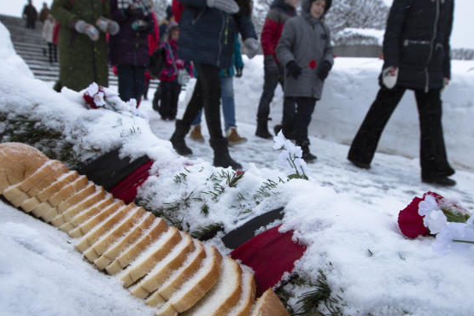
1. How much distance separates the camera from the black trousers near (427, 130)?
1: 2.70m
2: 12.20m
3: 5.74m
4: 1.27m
1
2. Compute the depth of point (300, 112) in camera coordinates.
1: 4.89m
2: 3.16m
2
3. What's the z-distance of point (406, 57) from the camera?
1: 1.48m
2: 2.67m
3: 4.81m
2
